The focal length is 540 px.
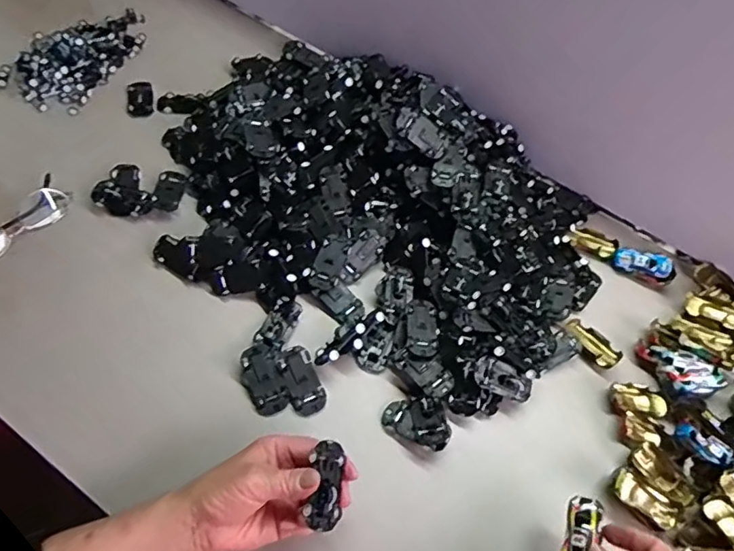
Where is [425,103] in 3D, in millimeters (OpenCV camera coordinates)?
(66, -191, 602)

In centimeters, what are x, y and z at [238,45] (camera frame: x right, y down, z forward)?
(-17.6, -31.8, 76.0)

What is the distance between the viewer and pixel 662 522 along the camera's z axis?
1.535 feet

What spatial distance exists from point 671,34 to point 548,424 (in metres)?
0.51

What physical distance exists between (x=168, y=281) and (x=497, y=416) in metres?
0.36

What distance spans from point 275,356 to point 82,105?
429mm

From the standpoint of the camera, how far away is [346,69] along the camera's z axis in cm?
68.8

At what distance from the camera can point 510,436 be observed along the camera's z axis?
0.51 metres

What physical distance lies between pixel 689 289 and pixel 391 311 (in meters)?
0.36

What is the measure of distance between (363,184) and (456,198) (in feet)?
0.34

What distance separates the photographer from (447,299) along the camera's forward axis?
1.792 ft

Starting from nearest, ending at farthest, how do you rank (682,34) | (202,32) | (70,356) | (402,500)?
(402,500) → (70,356) → (682,34) → (202,32)

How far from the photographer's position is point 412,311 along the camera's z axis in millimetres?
553

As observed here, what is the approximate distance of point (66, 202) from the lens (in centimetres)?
61.3

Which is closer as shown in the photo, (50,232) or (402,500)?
(402,500)

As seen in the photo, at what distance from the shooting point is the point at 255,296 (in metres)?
0.57

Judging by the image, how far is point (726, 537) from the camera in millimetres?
451

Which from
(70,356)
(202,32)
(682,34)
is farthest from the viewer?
(202,32)

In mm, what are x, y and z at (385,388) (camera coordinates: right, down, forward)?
(19, 111, 530)

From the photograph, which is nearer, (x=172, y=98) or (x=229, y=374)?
(x=229, y=374)

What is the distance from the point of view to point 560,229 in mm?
648

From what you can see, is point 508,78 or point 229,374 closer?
point 229,374

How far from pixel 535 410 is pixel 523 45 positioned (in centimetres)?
46.4
